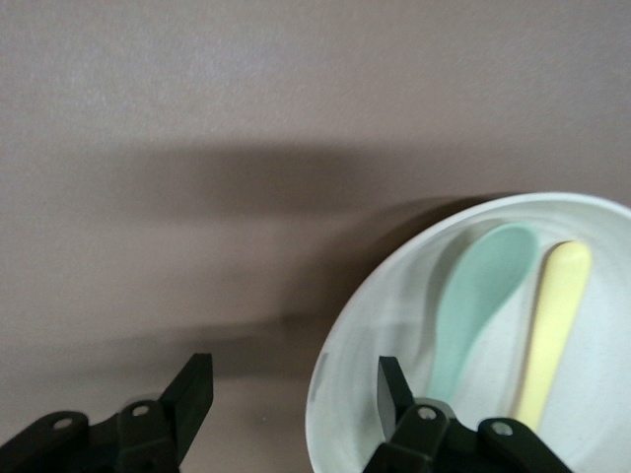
What is the lateral distance, with direction, from the gripper tips to the plate at 395,315?

Right 0.048m.

Does the hand have to go higher or lower in its camera image to point at the plate at 395,315?

Up.

Estimate the camera's range to the plate at 395,315.

0.186m.

